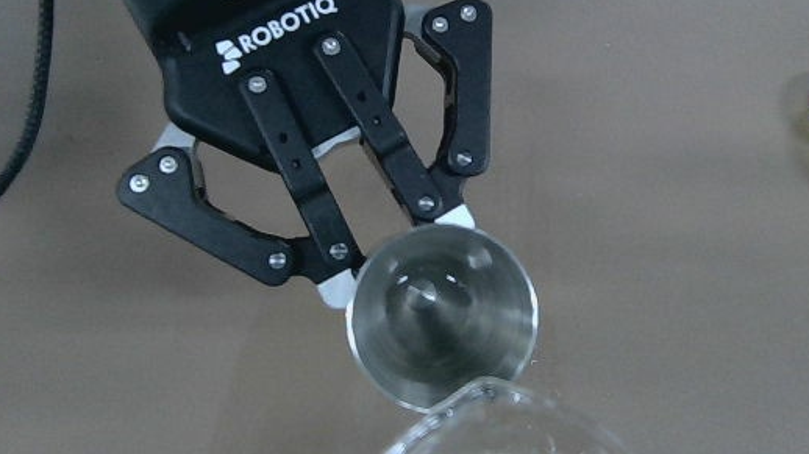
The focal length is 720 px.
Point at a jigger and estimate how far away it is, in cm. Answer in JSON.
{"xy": [441, 314], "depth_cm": 20.7}
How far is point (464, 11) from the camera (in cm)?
23.9
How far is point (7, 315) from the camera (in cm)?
39.6
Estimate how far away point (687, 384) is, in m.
0.42
